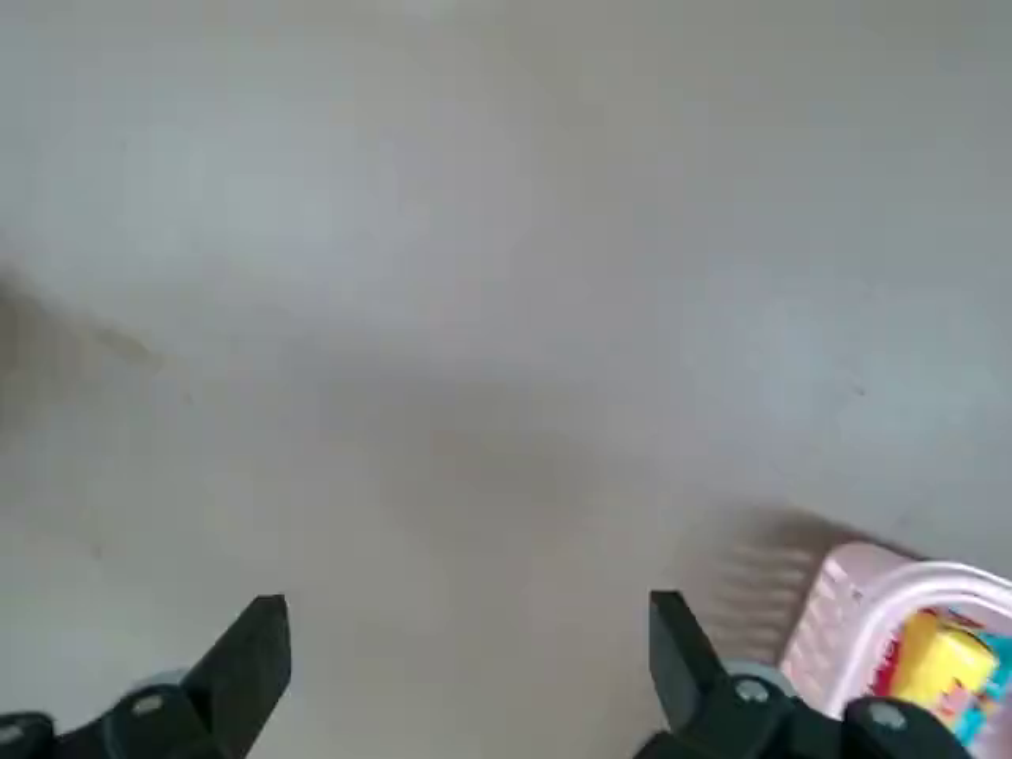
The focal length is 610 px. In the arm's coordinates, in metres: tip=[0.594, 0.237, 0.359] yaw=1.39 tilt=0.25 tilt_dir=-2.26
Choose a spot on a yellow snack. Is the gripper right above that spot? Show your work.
Yellow snack: at (946, 664)
Going straight down, the gripper lands at: (593, 450)
Gap right in the image ~ 0.216 m
Gap up in the image ~ -0.116 m
Image right, in the arm's axes = (cos(yaw), sin(yaw)) = (cos(1.39), sin(1.39)) = (0.180, 0.984)
Image up, in the arm's axes = (-sin(yaw), cos(yaw)) = (-0.984, 0.180)
Move = gap right * image right + gap up * image up = 0.216 * (0.180, 0.984) + (-0.116) * (-0.984, 0.180) = (0.153, 0.192) m
Target = tip + move = (0.594, 0.237) + (0.153, 0.192) = (0.747, 0.429) m
Distance to move = sqrt(0.153**2 + 0.192**2) = 0.246 m
Lined up (within 0.02 m)? 0.246 >= 0.02, so no
